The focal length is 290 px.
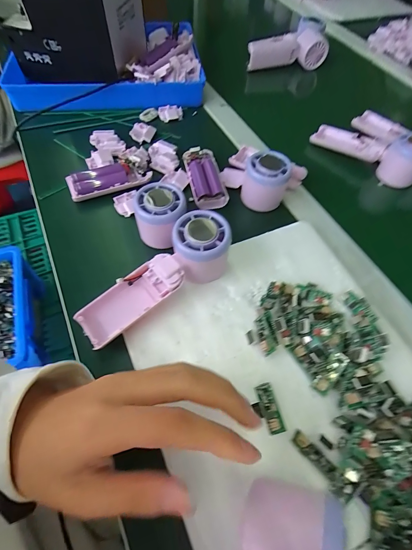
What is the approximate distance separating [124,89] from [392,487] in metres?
0.569

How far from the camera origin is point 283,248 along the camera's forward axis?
0.336 metres

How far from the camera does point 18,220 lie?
0.779 m

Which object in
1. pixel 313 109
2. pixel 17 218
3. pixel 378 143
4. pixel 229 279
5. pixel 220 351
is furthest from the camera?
pixel 17 218

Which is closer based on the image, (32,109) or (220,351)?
(220,351)

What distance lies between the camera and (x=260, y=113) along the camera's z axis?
25.84 inches

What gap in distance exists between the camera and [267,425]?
0.781 feet

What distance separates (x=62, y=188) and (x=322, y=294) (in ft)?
1.126

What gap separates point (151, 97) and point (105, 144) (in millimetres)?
114

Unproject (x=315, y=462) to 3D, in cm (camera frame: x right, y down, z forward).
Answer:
(8.5, 14.6, 22.4)

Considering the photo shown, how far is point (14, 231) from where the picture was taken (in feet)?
2.506

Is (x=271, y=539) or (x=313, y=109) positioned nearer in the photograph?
(x=271, y=539)

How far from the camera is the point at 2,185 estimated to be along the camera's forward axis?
118.3 cm

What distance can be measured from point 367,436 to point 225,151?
0.420 metres

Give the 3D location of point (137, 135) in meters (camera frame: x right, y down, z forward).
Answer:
(-0.104, -0.211, 0.437)

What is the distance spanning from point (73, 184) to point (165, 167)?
0.410 ft

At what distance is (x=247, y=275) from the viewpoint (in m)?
0.312

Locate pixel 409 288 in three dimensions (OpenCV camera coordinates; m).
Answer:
(0.558, 0.036, 0.793)

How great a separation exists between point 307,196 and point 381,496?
31.3 centimetres

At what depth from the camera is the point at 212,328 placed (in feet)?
0.927

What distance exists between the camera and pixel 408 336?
0.302 m

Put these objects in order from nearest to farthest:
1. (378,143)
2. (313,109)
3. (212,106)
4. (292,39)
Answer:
(378,143)
(212,106)
(292,39)
(313,109)

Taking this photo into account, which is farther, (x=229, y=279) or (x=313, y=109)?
(x=313, y=109)
